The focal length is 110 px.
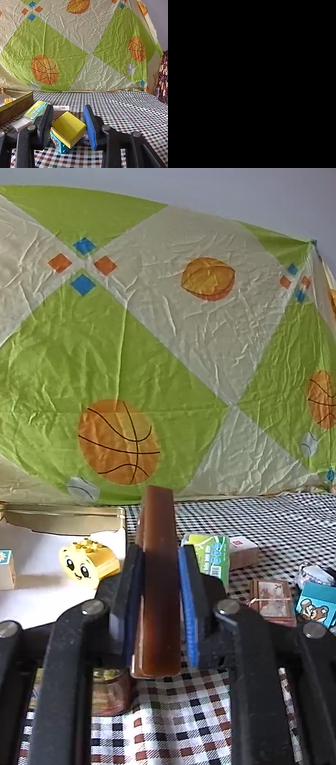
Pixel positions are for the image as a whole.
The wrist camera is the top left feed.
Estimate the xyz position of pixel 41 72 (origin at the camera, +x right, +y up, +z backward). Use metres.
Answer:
(-0.216, 0.061, -0.507)

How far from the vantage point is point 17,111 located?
0.905 ft

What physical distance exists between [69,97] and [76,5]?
512 millimetres

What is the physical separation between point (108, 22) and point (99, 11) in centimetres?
8.3

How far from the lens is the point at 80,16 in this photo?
0.487 metres

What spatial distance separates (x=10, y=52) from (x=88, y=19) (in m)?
0.473

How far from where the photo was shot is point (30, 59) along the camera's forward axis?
486 millimetres

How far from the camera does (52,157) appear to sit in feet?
0.476

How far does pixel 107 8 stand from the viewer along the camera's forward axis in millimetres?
499

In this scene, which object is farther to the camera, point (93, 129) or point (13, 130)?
point (13, 130)

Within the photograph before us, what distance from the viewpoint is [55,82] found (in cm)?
52.8

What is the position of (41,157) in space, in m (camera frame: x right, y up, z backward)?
(-0.068, -0.132, -0.140)

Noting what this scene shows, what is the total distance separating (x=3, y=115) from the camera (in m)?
0.209

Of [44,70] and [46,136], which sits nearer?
[46,136]

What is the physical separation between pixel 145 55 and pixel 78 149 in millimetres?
626

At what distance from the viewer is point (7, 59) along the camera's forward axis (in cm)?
46.6

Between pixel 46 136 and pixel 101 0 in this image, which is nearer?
pixel 46 136
